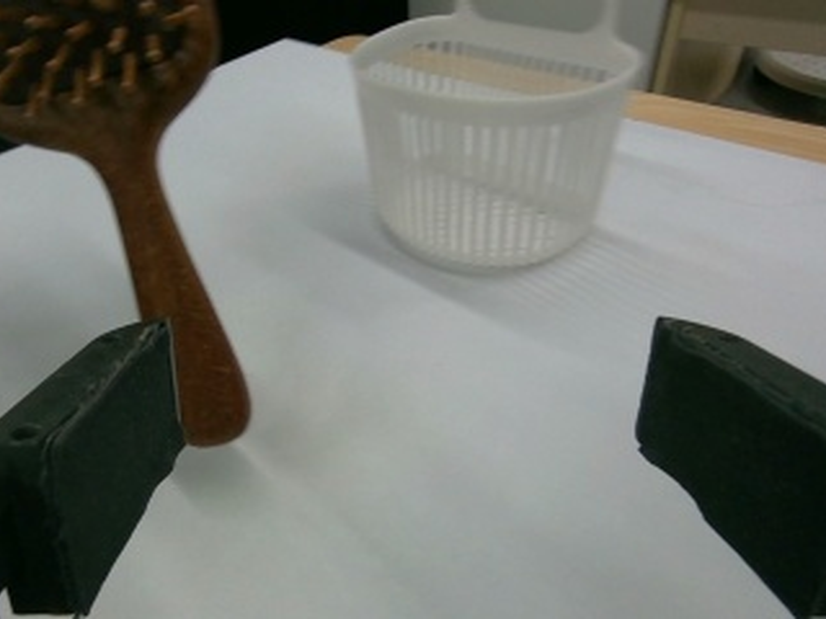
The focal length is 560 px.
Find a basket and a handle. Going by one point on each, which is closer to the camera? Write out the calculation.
Basket: pixel (465, 127), depth ≈ 24.1 cm
Handle: pixel (171, 292), depth ≈ 18.5 cm
Compare the depths: 18.5 < 24.1
Closer to the camera: handle
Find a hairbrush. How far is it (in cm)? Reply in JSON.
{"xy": [76, 70], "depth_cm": 15.2}
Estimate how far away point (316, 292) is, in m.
0.299
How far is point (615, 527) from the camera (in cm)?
18.8
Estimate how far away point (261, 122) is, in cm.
47.2
